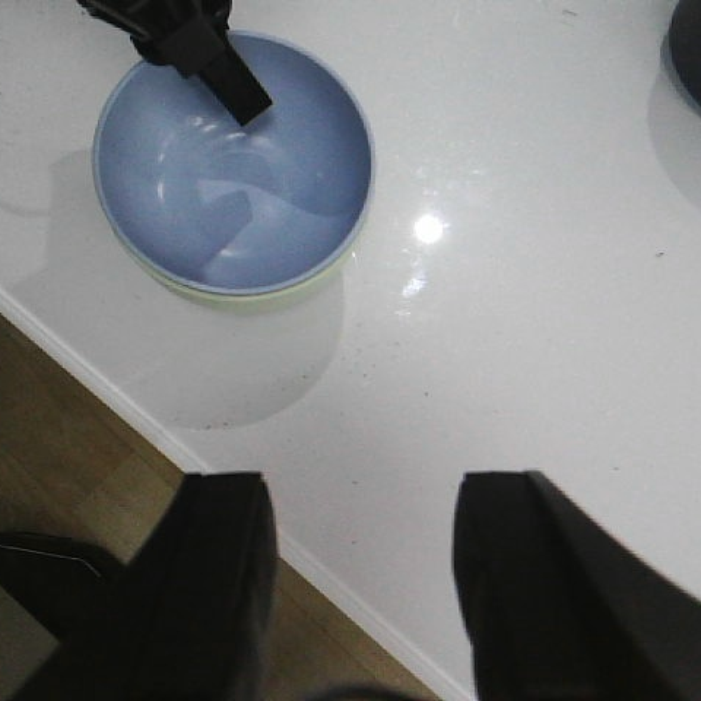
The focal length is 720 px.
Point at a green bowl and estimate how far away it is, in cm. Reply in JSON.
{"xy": [235, 295], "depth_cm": 33.7}
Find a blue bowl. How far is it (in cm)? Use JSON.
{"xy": [250, 174], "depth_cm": 40.2}
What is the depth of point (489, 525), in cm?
9.7
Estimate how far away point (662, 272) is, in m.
0.422
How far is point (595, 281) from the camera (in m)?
0.417
